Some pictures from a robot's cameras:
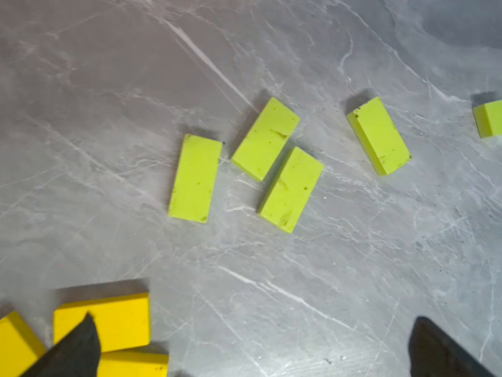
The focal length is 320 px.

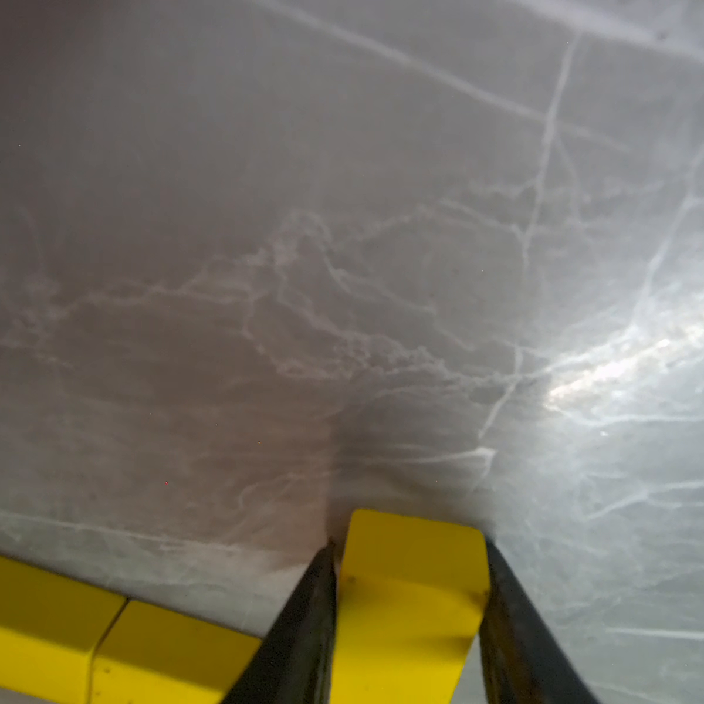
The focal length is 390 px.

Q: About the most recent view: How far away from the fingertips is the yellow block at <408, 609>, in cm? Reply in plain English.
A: Something like 1.2 centimetres.
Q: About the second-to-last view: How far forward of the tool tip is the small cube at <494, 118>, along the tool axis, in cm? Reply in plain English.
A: About 22.3 centimetres, forward only.
